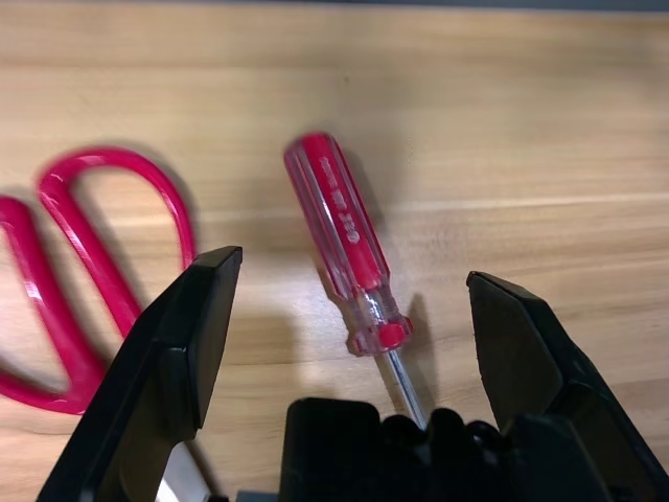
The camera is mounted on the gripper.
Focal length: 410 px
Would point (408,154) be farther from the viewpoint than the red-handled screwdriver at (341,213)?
Yes.

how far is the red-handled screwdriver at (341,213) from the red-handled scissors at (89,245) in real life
About 3.7 in.

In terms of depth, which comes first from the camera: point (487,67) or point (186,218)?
Point (186,218).

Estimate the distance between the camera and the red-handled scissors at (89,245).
About 6.0 in.

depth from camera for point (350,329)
About 6.2 in.

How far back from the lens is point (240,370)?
About 6.0 in.

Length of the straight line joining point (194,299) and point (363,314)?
About 2.9 in.

